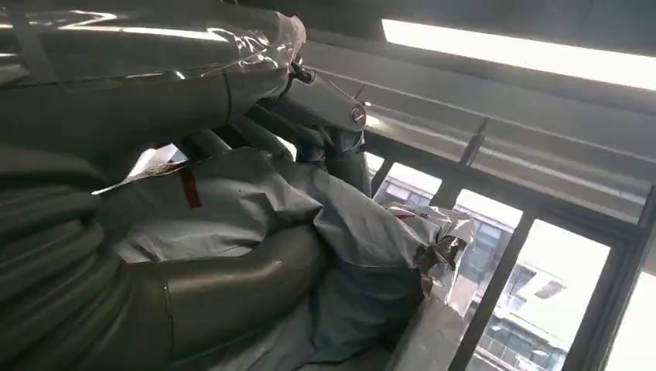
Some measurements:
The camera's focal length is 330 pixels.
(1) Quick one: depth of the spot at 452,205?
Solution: The depth is 6.0 ft.
